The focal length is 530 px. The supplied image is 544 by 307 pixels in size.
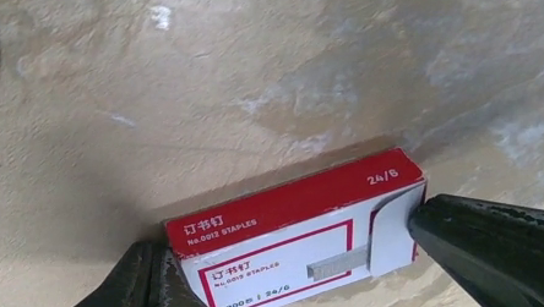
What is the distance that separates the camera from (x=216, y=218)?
0.139 meters

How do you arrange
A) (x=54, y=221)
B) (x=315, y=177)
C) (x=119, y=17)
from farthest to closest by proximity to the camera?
1. (x=315, y=177)
2. (x=54, y=221)
3. (x=119, y=17)

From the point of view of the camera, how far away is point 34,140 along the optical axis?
10.8 centimetres

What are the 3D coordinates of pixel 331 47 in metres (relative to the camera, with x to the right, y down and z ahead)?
(0.013, -0.024, 0.123)

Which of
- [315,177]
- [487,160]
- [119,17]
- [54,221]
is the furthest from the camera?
[487,160]

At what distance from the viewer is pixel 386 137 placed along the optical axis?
0.150 meters

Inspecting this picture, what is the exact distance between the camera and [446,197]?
14.3 cm

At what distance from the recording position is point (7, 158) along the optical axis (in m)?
0.109

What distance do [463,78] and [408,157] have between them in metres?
0.024

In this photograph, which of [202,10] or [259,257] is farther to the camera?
[259,257]

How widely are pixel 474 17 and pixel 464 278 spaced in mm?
64

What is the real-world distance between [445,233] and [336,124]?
3.7 centimetres

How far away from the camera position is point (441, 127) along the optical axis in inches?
6.11

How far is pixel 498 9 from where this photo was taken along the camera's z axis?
13.4 centimetres

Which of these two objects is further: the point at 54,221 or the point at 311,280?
the point at 311,280

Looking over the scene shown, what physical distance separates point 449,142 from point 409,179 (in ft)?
0.077

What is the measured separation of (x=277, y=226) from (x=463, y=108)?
61 millimetres

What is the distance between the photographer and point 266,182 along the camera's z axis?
0.473 feet

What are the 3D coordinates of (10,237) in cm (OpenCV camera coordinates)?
(-6.6, 2.1, 12.4)

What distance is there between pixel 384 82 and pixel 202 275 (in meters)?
0.067

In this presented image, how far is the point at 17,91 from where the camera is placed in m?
0.100

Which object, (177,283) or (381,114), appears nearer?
(177,283)

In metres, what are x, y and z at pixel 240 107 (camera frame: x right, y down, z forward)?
(-0.008, -0.011, 0.124)
